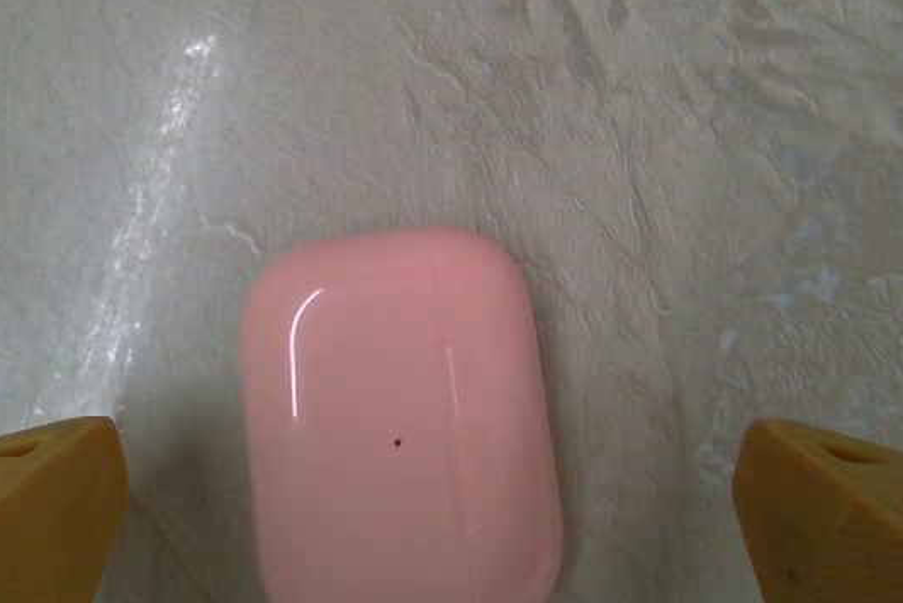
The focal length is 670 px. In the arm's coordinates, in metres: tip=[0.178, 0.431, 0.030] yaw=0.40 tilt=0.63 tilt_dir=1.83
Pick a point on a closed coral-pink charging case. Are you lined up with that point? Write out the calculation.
Closed coral-pink charging case: pixel (401, 427)
Spot straight below the gripper: (428, 449)
Error right in the image ≈ -0.004 m
Error up in the image ≈ 0.004 m
Image right, in the arm's axes = (cos(yaw), sin(yaw)) = (cos(0.40), sin(0.40)) = (0.921, 0.389)
Image up, in the arm's axes = (-sin(yaw), cos(yaw)) = (-0.389, 0.921)
Move = error right × image right + error up × image up = -0.004 × (0.921, 0.389) + 0.004 × (-0.389, 0.921) = (-0.005, 0.002) m
Target = tip + move = (0.178, 0.431) + (-0.005, 0.002) = (0.173, 0.433) m
Distance to move = √((-0.005)² + 0.002²) = 0.005 m
Lined up (within 0.02 m)? 0.005 < 0.02, so yes
